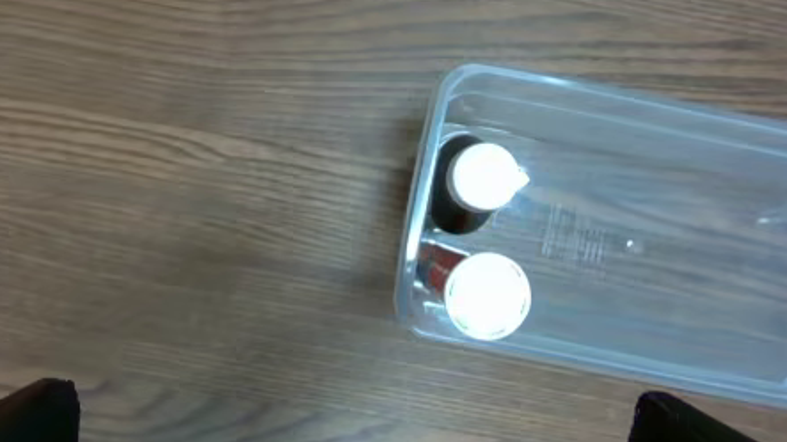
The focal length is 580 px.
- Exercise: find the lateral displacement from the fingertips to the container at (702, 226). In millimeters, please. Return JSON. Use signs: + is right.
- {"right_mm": 229}
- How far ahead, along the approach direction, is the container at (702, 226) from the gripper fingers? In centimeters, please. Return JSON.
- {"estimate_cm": 26.2}
